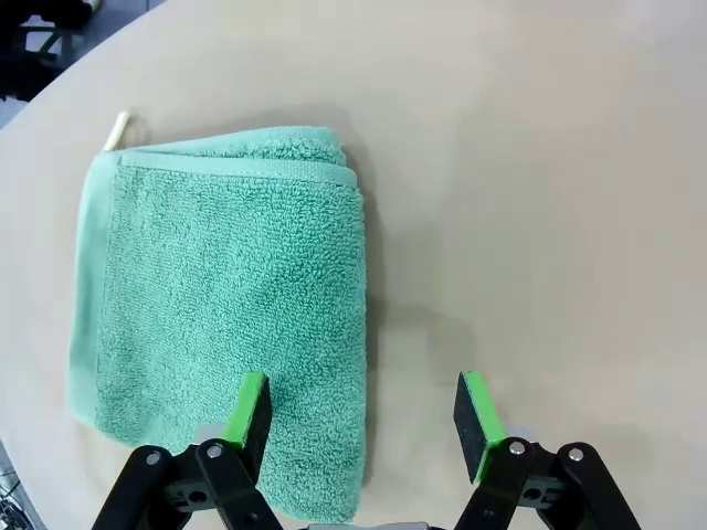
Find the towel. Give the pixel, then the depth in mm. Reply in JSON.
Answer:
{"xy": [221, 321], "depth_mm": 162}

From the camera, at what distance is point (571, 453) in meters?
0.085

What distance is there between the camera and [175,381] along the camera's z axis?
0.181m

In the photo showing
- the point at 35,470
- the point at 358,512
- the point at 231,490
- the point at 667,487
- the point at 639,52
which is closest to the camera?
the point at 231,490

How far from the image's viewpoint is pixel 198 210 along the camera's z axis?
0.163m

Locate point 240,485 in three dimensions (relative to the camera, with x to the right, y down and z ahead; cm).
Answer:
(-2.6, 4.9, 8.1)

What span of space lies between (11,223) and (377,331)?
352mm

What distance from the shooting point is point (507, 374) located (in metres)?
0.155

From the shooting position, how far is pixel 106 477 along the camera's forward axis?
0.955 ft

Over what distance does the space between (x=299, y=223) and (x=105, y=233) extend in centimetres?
11.8

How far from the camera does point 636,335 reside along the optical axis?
134 mm

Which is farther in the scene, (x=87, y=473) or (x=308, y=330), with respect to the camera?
(x=87, y=473)

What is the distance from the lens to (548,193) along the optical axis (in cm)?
13.7

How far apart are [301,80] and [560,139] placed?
11.0 centimetres

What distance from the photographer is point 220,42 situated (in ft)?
0.554

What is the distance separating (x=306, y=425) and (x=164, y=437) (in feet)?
0.295

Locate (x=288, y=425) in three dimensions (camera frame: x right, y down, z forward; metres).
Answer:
(-0.028, 0.064, 0.160)

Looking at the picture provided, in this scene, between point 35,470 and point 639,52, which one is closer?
point 639,52
